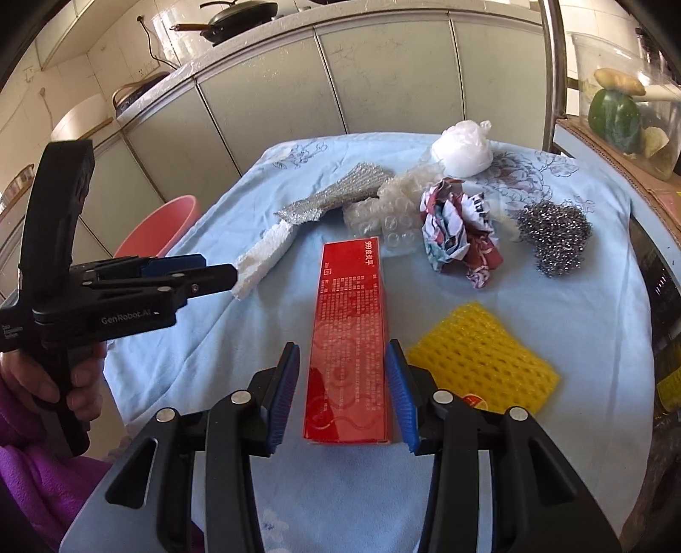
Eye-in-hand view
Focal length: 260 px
in this photo, which way does the red box at pixel [348, 406] have to slide to end up at the pink bin at pixel [169, 223]: right or left?
left
The light blue cloth at pixel [322, 498] stays put; if you carried the pink bin at pixel [169, 223] there, would you move it right or left across the image?
right
Do you think the red box at pixel [348, 406] is narrow enough for the gripper fingers if they open to 2 centimetres? Answer yes or no.
no
In the image, should the pink bin at pixel [169, 223] move up or down to reach the light blue cloth at pixel [322, 498]?
down
Assuming the pink bin at pixel [169, 223] stays put, should the red box at pixel [348, 406] be carried down or up in the picture to reach it?
up
If a person carried the pink bin at pixel [169, 223] to the light blue cloth at pixel [322, 498], would they be moving it farther from the camera or closer to the camera?
closer
